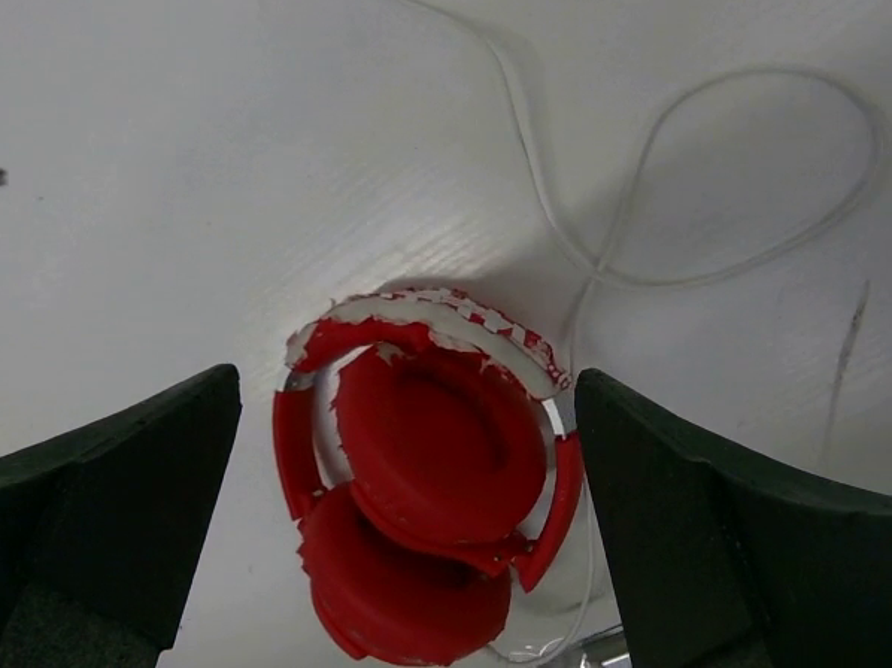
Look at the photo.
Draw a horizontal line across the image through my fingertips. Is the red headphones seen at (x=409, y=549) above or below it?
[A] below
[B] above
A
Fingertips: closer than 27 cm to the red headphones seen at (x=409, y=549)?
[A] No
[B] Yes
B
